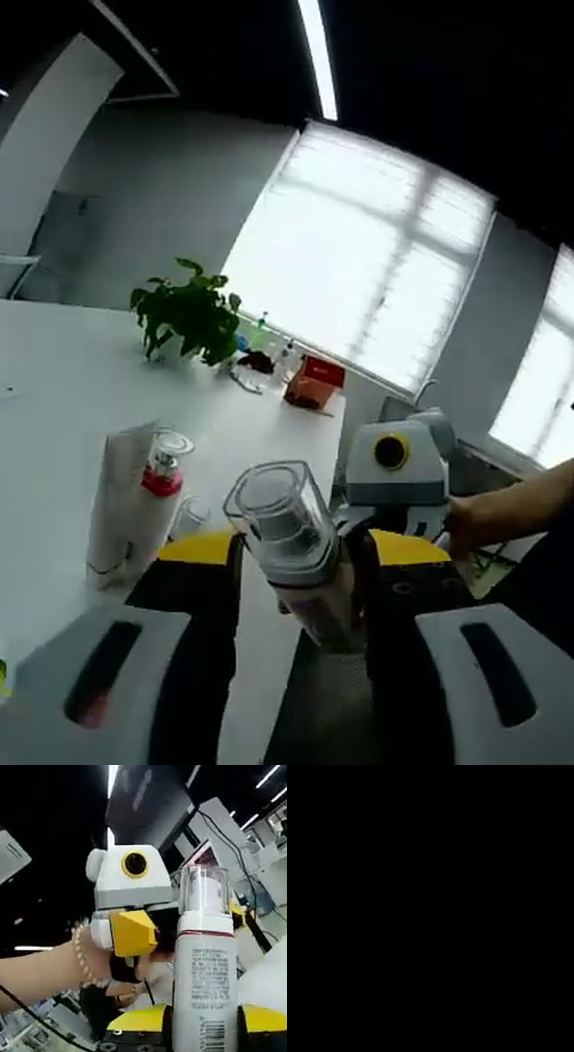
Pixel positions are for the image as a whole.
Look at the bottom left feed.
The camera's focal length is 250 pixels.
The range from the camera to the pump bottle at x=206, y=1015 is 97 mm.
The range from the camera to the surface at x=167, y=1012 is 107 mm.
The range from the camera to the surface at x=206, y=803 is 4906 mm.
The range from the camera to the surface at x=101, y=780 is 2815 mm.
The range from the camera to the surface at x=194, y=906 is 127 mm.
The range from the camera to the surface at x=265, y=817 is 5046 mm.
